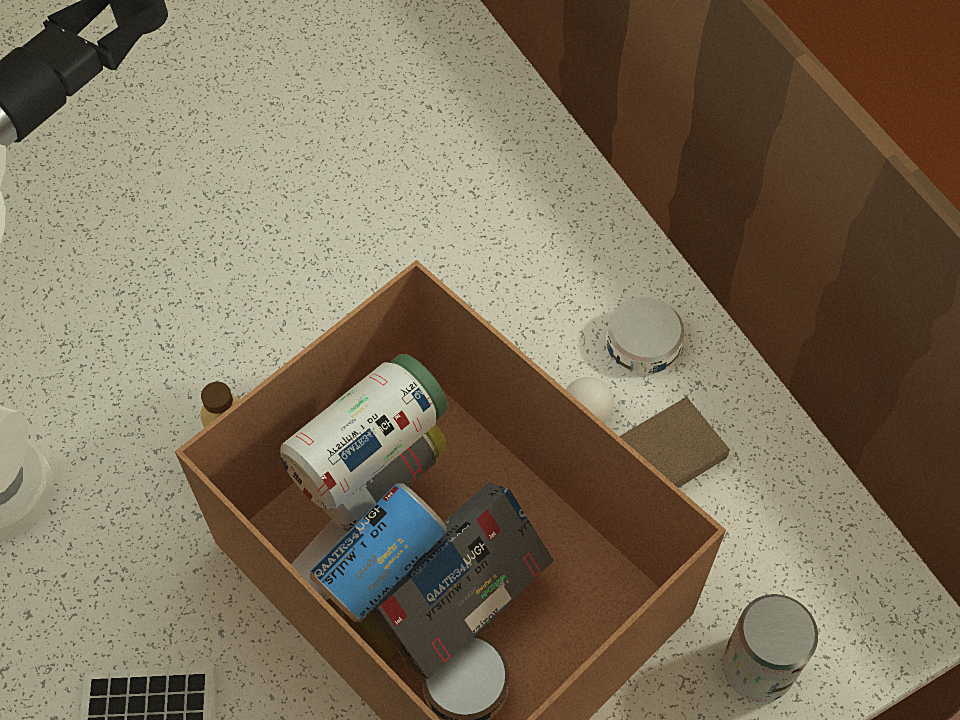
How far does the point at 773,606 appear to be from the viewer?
128.4 cm

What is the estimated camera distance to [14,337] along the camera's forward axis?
1.561 meters

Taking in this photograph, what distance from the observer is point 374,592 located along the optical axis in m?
1.249

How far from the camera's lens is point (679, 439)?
4.818 feet

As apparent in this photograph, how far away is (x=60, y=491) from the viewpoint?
4.807 feet

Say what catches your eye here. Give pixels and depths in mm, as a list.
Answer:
- can (769, 647): 1264 mm

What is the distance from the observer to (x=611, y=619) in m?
1.390

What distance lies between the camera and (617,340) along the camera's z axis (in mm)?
1516

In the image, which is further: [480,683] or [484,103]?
[484,103]

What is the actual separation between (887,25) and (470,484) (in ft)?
5.686

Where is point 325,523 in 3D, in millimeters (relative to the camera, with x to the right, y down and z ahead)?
(-163, 172, 1443)

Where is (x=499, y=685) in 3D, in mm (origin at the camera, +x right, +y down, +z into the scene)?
(19, 314, 1321)

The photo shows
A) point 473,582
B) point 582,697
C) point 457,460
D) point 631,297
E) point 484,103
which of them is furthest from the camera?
point 484,103

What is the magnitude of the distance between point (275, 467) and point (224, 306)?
258 millimetres

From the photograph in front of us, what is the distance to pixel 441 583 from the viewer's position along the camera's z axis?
1.299 m

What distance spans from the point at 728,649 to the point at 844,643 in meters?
0.136

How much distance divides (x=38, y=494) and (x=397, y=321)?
0.418 meters

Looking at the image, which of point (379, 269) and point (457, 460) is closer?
point (457, 460)
